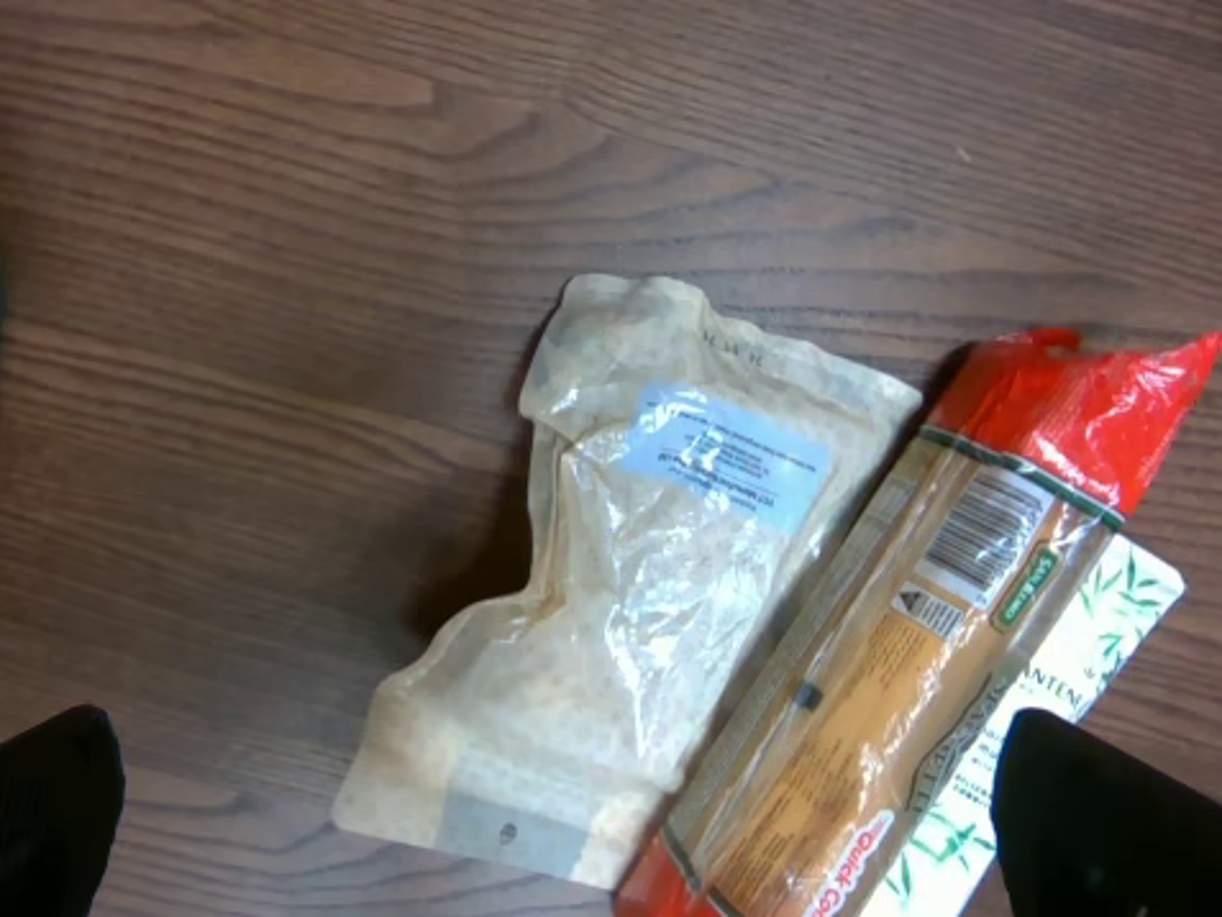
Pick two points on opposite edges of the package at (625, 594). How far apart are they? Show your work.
True size: about 21.8 cm
Endpoints: (502, 859), (751, 325)
Apparent size = sqrt((751 - 502)^2 + (859 - 325)^2) = 589 px
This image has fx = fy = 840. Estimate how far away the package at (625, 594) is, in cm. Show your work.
Depth = focal length * true size / apparent size = 840 * 21.8 / 589 = 31.1 cm
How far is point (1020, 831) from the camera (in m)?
0.08
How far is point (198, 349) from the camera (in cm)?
31.1
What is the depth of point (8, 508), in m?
0.32
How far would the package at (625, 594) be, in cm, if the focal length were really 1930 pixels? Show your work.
Depth = focal length * true size / apparent size = 1930 * 21.8 / 589 = 71.4 cm
